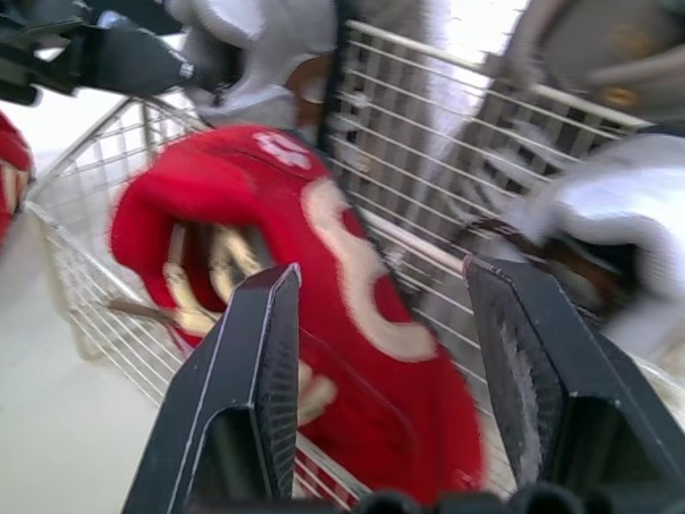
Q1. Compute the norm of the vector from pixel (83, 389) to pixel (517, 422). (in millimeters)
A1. 271

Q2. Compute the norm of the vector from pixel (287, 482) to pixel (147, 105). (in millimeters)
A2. 200

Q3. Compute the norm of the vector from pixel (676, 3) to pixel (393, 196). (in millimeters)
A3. 150

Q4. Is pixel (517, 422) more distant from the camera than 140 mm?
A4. no

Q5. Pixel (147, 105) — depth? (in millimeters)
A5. 229

